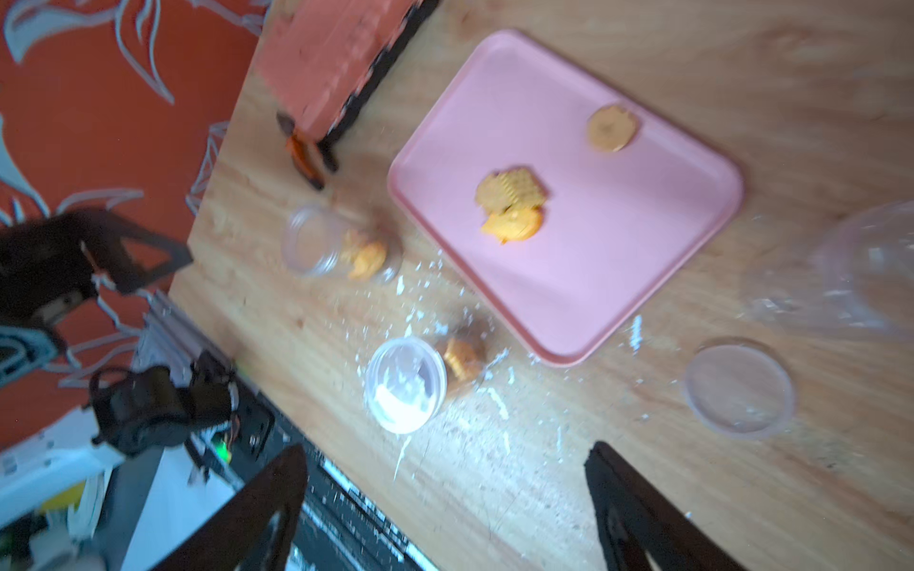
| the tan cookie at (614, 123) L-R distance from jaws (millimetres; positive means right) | +154 |
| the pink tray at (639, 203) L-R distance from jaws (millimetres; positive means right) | +175 |
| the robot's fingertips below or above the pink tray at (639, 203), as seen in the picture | below |
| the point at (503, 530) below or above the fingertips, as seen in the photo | below |
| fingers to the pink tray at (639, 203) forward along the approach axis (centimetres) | 23 |
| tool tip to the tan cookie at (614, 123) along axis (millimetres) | 268 |
